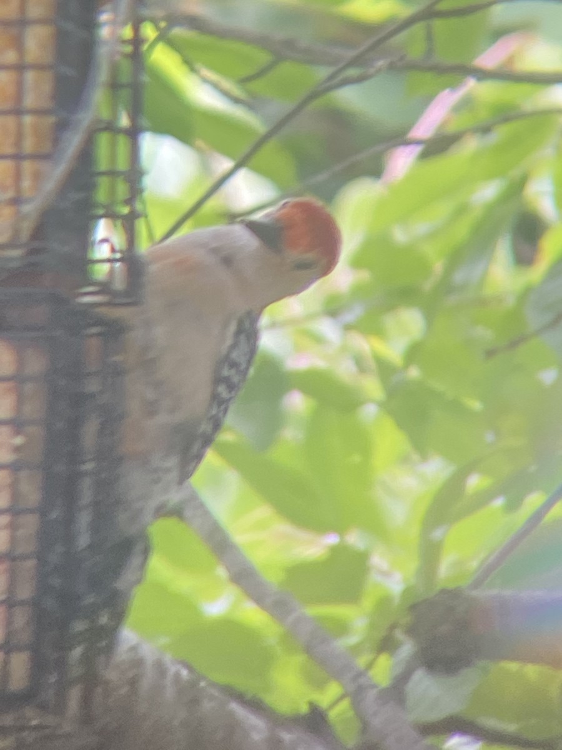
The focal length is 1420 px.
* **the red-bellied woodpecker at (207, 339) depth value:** 499 millimeters
